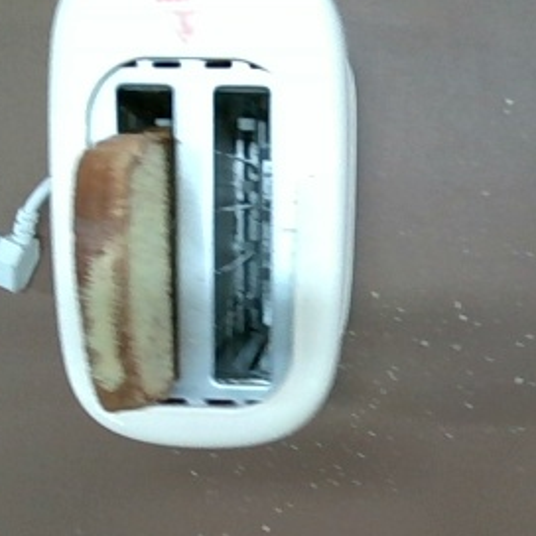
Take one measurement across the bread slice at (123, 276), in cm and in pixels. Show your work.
Actual size ≈ 10.0 cm
Edges: (122, 135), (125, 409)
Size in pixels = sqrt((125 - 122)^2 + (409 - 135)^2) = 274 px
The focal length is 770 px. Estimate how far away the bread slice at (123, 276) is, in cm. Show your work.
Distance from the camera = focal length * actual size / size in pixels = 770 * 10.0 / 274 = 28.1 cm
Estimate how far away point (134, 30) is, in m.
0.31
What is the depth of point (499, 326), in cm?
49.7
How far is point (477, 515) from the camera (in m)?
0.52
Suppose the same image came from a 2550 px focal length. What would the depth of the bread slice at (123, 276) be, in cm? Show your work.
Distance from the camera = focal length * actual size / size in pixels = 2550 * 10.0 / 274 = 93.1 cm
